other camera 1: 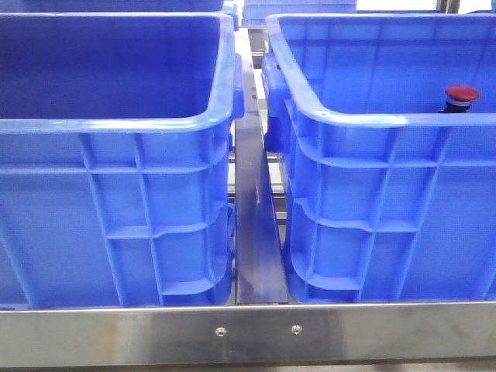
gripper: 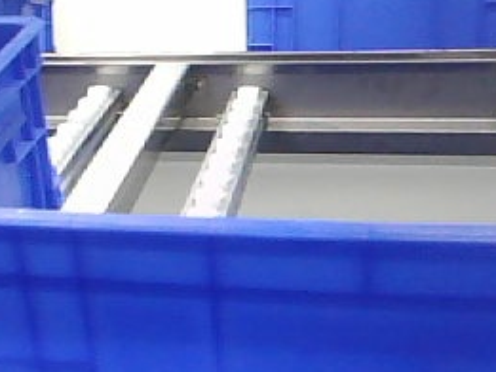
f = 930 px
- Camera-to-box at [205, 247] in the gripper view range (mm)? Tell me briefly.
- About 417 millimetres.
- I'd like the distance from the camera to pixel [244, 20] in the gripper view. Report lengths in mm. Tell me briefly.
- Somewhere near 1498 millimetres.
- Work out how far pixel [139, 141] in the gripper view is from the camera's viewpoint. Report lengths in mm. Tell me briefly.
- Estimated at 898 millimetres.
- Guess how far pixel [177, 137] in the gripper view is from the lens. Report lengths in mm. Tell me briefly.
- Close to 1086 millimetres.
